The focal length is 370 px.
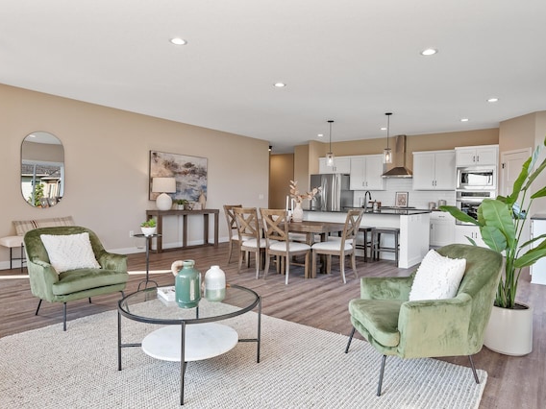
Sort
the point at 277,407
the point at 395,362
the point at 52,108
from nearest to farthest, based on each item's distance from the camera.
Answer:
1. the point at 277,407
2. the point at 395,362
3. the point at 52,108

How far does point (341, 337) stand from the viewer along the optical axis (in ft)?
9.53

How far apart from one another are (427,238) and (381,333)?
505 centimetres

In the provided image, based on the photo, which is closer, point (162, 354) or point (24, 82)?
point (162, 354)

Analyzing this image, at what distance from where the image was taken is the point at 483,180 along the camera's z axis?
7.49 m

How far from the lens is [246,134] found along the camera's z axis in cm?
918

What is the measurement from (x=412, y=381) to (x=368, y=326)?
44 cm

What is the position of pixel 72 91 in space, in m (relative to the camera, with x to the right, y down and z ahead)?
(-2.96, -1.67, 5.57)

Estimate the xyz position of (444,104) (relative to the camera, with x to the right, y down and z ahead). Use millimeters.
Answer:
(2740, -1603, 5837)

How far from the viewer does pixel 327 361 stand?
2.48 metres

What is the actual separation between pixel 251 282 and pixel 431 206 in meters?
5.49

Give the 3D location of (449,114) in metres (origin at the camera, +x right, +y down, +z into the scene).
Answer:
(3.18, -1.62, 6.58)

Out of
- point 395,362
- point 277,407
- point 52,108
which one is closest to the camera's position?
point 277,407

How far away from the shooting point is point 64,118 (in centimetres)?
600

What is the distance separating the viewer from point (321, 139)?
9717mm

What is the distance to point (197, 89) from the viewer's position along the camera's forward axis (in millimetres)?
5334

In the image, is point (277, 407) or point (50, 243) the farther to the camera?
point (50, 243)

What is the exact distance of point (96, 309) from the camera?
3.56m

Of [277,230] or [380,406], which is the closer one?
[380,406]

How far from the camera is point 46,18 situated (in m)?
3.26

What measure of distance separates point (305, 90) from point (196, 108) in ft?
7.19

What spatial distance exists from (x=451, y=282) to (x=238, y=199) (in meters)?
7.32

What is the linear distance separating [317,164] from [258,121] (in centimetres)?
301
